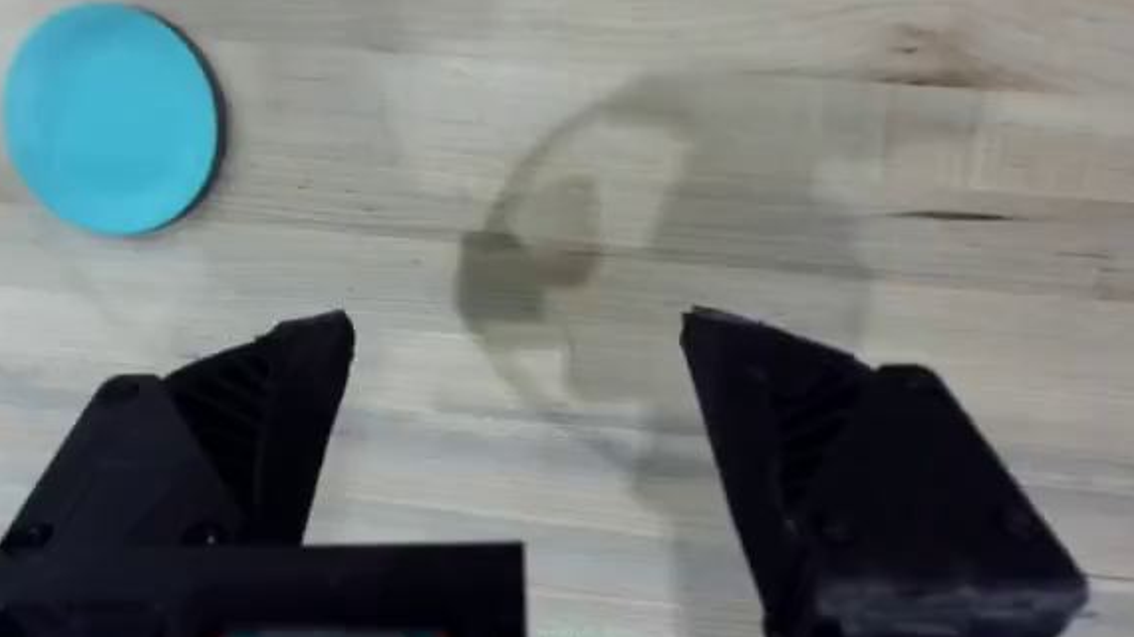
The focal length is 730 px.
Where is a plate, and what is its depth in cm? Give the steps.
Location: (112, 120)
Opposite edges: (113, 2), (113, 233)
Apparent span = 233 − 2 = 231 px
Actual span ≈ 11.5 cm
Depth = focal length × actual span / apparent span = 730 × 11.5 / 231 = 36.3 cm
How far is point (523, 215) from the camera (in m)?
0.359
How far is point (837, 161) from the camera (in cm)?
33.8
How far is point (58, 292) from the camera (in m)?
0.394
